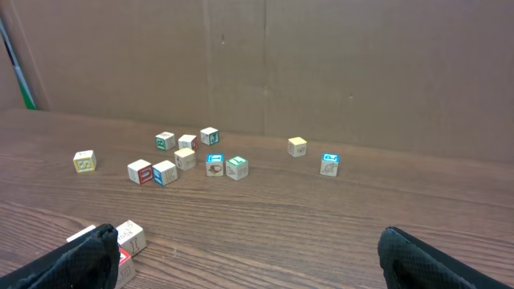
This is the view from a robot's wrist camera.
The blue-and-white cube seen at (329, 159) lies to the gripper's right.
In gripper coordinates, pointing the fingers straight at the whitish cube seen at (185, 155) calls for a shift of 0.134m to the left and 0.154m down.
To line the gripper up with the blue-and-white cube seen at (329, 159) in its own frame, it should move 0.132m to the right and 0.150m down.
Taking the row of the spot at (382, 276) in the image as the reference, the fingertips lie above it.
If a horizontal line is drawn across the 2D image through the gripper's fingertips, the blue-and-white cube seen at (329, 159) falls above it.
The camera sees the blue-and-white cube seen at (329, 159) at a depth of 0.469m.
